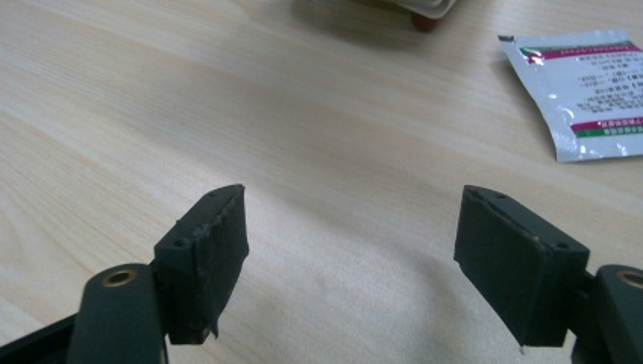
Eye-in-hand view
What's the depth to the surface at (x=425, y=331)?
The camera is 106 millimetres from the surface at (x=425, y=331).
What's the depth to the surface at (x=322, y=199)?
The camera is 136 millimetres from the surface at (x=322, y=199).
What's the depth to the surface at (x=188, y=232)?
The camera is 70 millimetres from the surface at (x=188, y=232).
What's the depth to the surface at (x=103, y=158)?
The camera is 155 millimetres from the surface at (x=103, y=158).
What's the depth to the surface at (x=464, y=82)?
The camera is 171 millimetres from the surface at (x=464, y=82).
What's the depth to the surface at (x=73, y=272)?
The camera is 124 millimetres from the surface at (x=73, y=272).
